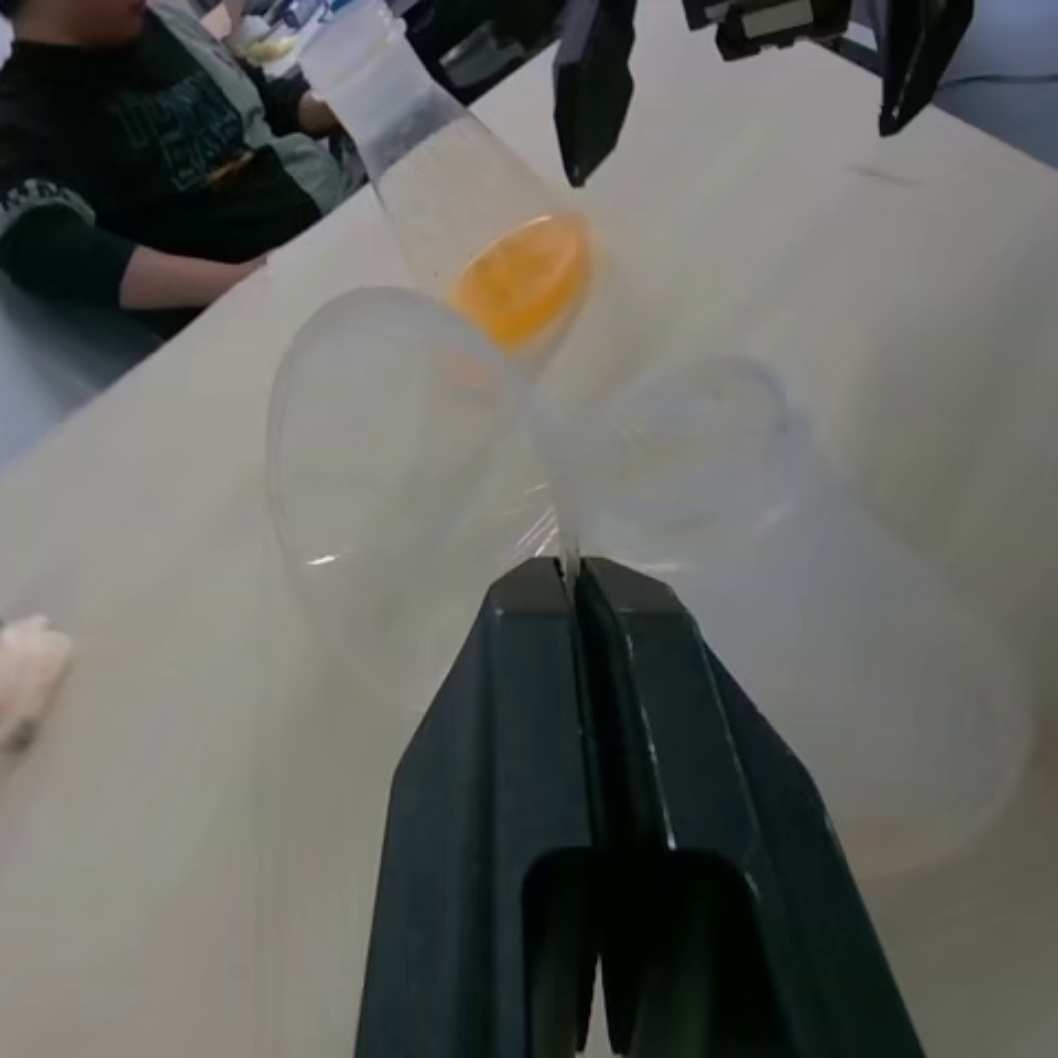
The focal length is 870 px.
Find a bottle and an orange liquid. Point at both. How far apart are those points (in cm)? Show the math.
Bottle: at (492, 243), depth ≈ 45.6 cm
Orange liquid: at (527, 276), depth ≈ 45.0 cm
Offset across the image ≈ 2.7 cm
Depth offset = 45.6 - 45.0 = 0.6 cm
Distance = √(offset across the image² + depth offset²) = √(2.7² + 0.6²) = 2.8 cm
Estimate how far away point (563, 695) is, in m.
0.07
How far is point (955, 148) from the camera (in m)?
0.36
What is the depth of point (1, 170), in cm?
101.5
